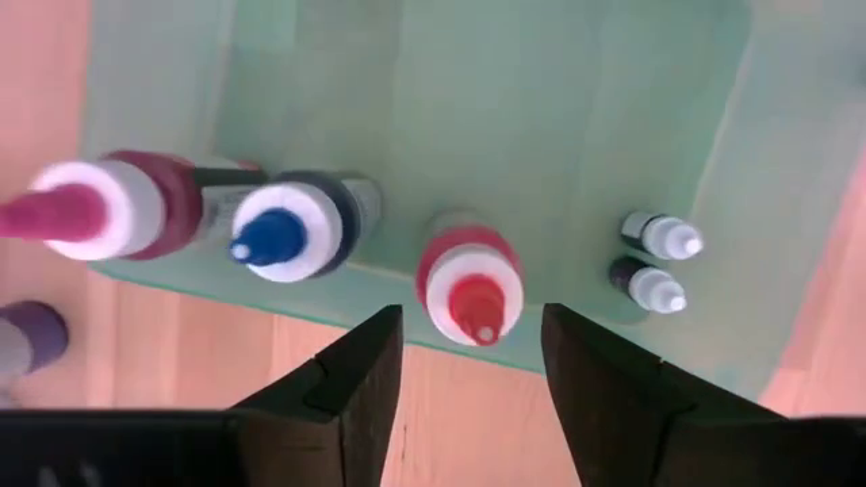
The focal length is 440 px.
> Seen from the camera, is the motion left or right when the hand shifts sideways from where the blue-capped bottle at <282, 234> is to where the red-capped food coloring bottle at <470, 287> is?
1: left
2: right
2: right
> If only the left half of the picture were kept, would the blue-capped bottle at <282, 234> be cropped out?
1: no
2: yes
1: no
